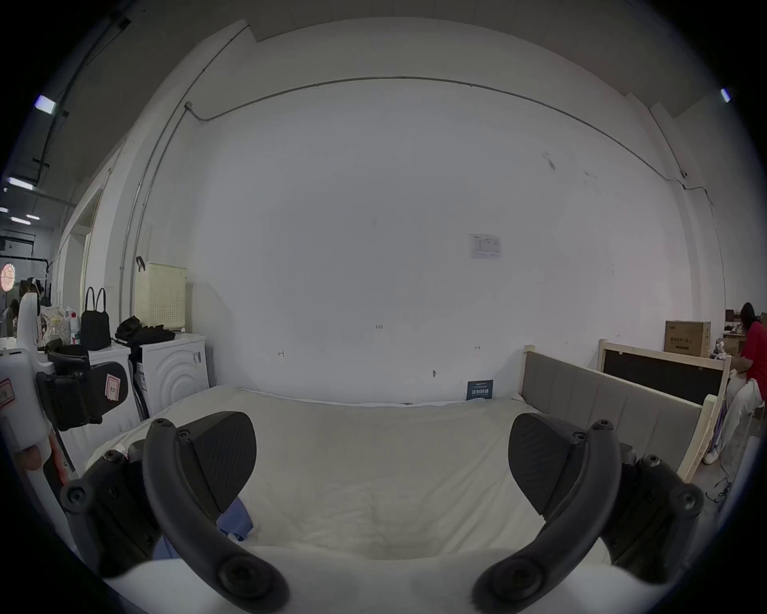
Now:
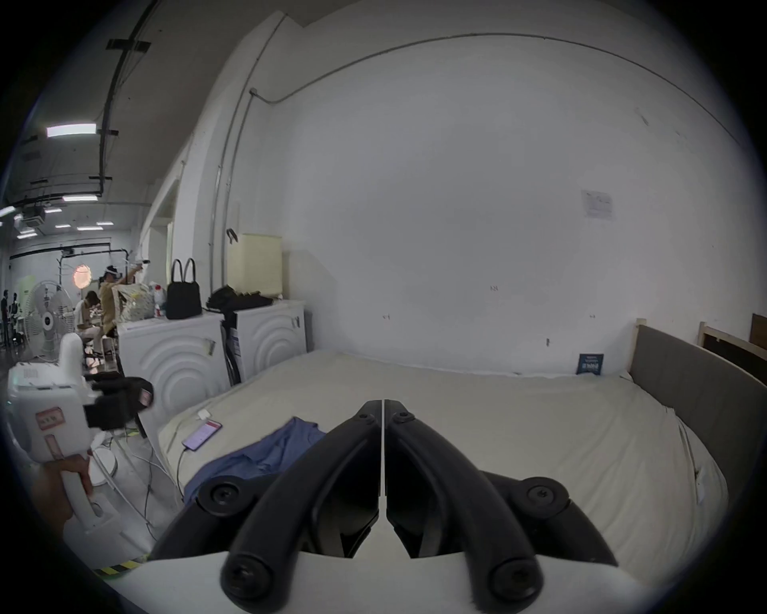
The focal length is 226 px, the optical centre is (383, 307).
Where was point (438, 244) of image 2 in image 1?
[329, 285]
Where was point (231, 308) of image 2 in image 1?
[137, 341]
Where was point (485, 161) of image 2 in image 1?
[380, 207]
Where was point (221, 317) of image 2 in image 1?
[128, 350]
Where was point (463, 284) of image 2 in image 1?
[350, 323]
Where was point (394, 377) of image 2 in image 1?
[288, 413]
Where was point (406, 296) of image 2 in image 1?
[298, 334]
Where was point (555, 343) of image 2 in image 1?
[441, 374]
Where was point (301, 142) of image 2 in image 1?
[218, 170]
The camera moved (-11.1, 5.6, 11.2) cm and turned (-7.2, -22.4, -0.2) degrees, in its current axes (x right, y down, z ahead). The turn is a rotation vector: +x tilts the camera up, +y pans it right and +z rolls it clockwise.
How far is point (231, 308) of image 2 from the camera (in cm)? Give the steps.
Same point in image 1: (137, 341)
Lens distortion: too large to triangulate
Estimated depth ≈ 108.1 cm
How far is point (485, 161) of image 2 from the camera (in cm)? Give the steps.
Same point in image 1: (380, 207)
Lens distortion: too large to triangulate
Estimated depth ≈ 106.3 cm
